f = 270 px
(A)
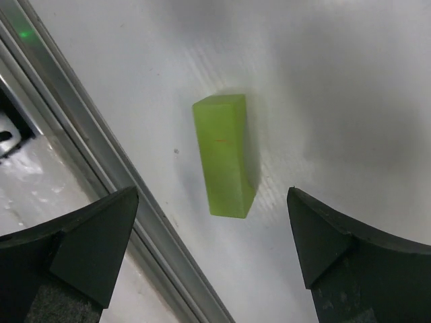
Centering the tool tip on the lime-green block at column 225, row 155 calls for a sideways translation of 0.8 cm right.
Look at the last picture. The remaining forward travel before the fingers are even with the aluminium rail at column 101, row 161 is 6.9 cm.
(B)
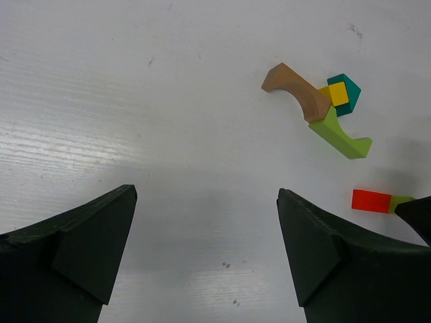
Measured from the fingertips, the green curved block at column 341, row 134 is 21.6 cm away.
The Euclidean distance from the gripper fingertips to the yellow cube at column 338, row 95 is 22.9 cm.
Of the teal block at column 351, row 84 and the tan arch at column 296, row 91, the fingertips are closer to the tan arch.
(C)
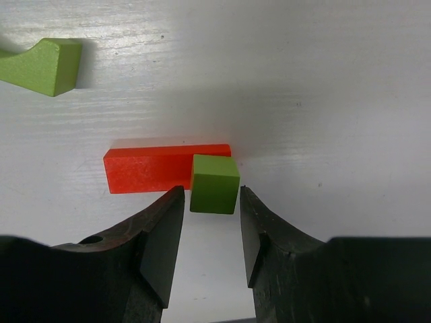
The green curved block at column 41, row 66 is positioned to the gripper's left.
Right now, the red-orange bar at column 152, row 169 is 4.0 cm from the gripper tips.
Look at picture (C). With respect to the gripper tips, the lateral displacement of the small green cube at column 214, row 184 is 0.2 cm right.
